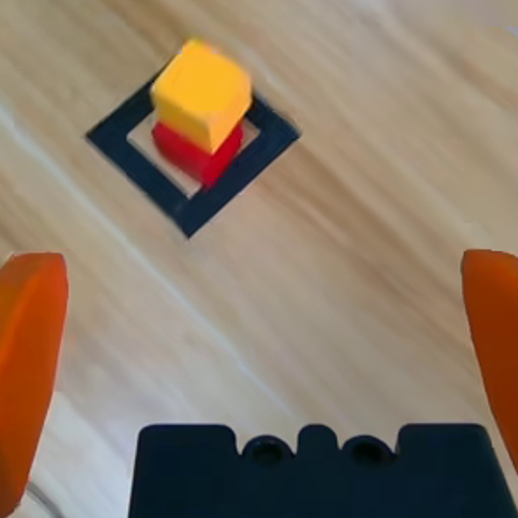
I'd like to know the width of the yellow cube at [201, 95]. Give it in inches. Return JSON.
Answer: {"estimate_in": 2.0}
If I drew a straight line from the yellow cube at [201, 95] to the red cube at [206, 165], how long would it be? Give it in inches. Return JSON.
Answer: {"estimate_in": 2.1}
